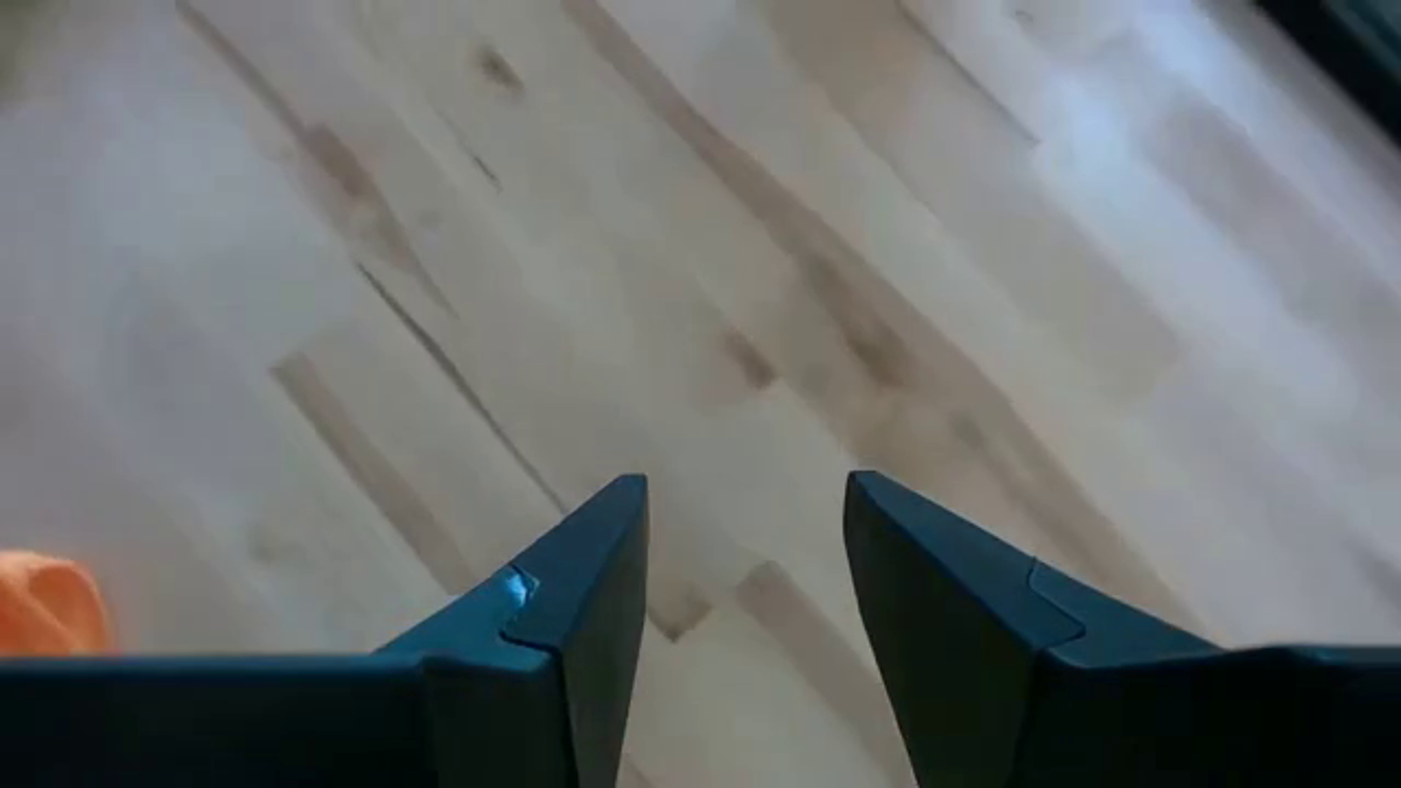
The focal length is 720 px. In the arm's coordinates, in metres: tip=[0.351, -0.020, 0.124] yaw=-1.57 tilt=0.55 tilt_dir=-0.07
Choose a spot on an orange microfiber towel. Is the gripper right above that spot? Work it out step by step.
Orange microfiber towel: at (55, 624)
Where the gripper would land: (709, 521)
Offset right in the picture ≈ -0.188 m
Offset up in the picture ≈ -0.030 m
Picture right, in the arm's axes = (cos(yaw), sin(yaw)) = (cos(-1.57), sin(-1.57)) = (0.001, -1.000)
Picture up, in the arm's axes = (-sin(yaw), cos(yaw)) = (1.000, 0.001)
Move = offset right × picture right + offset up × picture up = -0.188 × (0.001, -1.000) + (-0.030) × (1.000, 0.001) = (-0.030, 0.188) m
Target = tip + move = (0.351, -0.020) + (-0.030, 0.188) = (0.321, 0.168) m
Distance to move = √((-0.030)² + 0.188²) = 0.190 m
Lined up (within 0.02 m)? 0.190 ≥ 0.02, so no
